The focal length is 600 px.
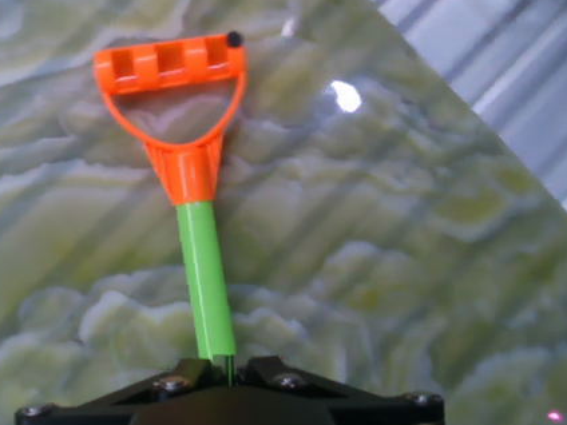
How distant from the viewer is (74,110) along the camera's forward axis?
31.4cm

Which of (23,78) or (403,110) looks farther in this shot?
(403,110)

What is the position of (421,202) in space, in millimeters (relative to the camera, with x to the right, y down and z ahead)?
(78, -6, 349)

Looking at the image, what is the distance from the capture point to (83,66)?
1.031ft

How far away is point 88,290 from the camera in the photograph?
12.50 inches

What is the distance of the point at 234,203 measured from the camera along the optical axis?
0.330 m

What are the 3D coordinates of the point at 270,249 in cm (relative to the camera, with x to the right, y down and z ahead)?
(-0.7, 2.0, 33.4)

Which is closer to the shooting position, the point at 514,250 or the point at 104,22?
the point at 104,22

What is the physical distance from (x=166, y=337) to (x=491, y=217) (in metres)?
0.196

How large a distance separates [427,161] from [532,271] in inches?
3.52

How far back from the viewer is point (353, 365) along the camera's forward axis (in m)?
0.344

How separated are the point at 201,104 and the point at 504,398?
0.240 metres

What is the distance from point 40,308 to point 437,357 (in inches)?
8.71

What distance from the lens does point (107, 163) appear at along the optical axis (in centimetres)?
31.8

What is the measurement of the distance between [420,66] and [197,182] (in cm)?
14.6

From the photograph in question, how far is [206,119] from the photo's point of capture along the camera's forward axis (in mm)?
326

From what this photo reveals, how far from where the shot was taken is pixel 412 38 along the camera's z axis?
1.142 ft

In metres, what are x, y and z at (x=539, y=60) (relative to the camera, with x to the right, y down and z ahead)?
(0.148, -0.088, 0.362)

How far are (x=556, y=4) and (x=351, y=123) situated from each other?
14.2cm

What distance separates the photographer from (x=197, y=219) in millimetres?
304

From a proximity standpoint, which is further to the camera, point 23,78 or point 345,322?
point 345,322
